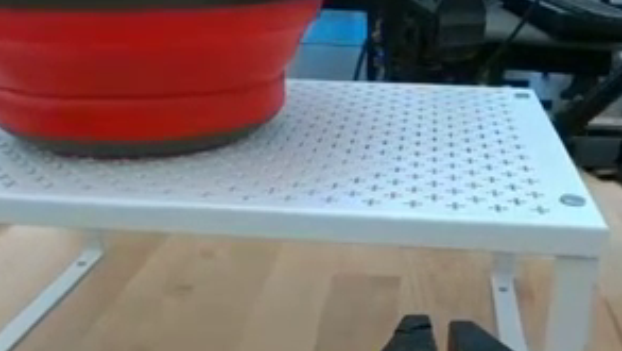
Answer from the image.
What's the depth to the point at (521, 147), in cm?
32.4 cm

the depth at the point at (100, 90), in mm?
288 mm

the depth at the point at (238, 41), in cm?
28.8 cm

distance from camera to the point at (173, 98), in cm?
29.5 cm

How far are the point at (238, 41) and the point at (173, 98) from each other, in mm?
37 mm

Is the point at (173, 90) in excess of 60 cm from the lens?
no

